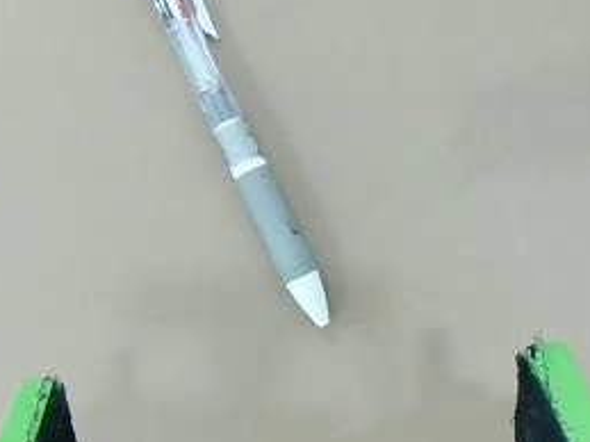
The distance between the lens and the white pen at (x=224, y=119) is 0.245 m.
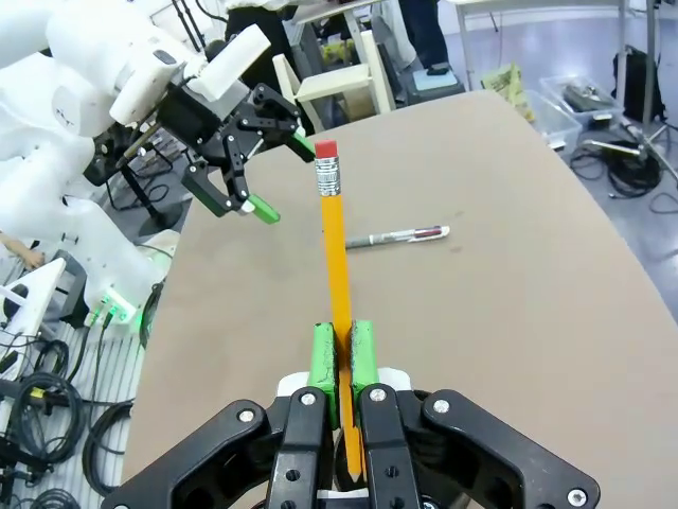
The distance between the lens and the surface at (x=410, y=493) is 0.067 m.
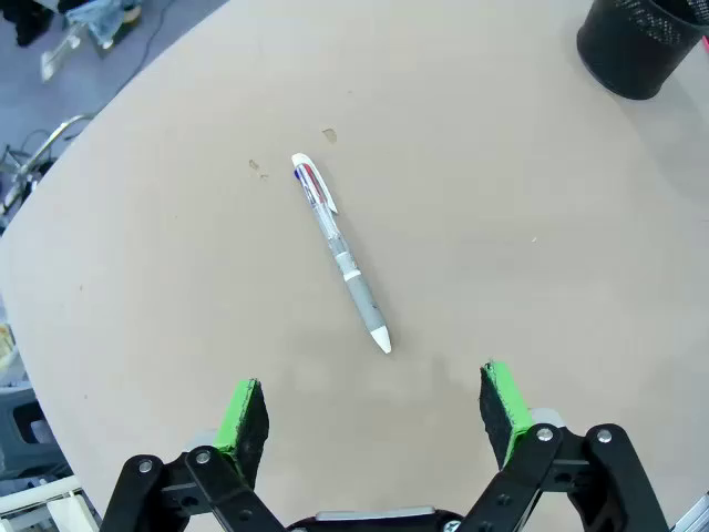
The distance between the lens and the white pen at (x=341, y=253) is 0.248 m.
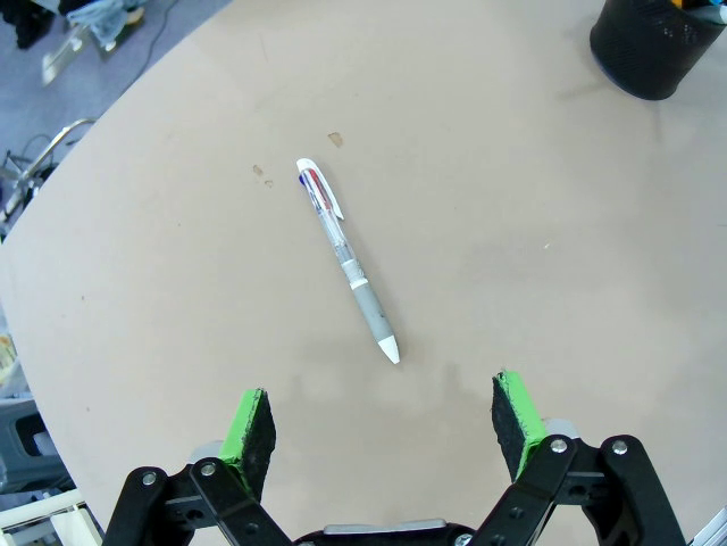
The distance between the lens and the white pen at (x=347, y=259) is 0.247 m.
